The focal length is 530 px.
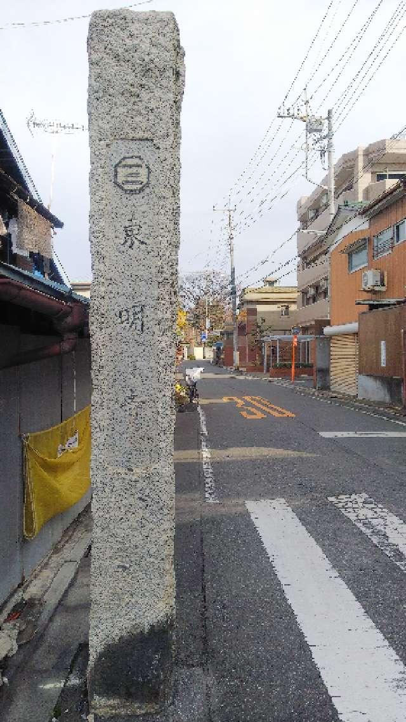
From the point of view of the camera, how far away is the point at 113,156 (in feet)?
11.1

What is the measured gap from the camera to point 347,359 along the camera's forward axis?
25469mm

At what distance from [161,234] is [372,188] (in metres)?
38.1

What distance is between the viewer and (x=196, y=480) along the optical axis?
923 centimetres

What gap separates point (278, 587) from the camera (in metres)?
5.02

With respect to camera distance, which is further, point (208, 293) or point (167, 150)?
point (208, 293)

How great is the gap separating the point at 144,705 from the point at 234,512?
402cm

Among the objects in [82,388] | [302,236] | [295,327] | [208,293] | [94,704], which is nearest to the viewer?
[94,704]

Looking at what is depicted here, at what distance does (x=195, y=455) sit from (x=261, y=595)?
6.62 metres

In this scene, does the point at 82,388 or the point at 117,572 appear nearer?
the point at 117,572

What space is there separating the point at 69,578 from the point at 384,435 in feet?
33.0

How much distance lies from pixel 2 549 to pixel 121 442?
2.11m

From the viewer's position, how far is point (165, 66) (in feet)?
11.1

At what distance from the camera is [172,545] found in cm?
351

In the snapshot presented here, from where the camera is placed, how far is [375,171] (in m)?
39.5

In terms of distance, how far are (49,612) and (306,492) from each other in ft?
15.3

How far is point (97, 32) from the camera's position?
3373 mm

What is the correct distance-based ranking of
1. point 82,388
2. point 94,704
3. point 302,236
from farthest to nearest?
point 302,236, point 82,388, point 94,704

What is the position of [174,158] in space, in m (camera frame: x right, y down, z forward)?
(-0.19, -1.33, 3.50)

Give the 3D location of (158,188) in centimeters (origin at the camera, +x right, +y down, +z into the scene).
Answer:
(-29, -110, 339)

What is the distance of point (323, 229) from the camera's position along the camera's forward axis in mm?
43562

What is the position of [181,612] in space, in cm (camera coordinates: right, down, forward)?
(-19, 220, 466)

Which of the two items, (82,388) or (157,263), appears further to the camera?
(82,388)
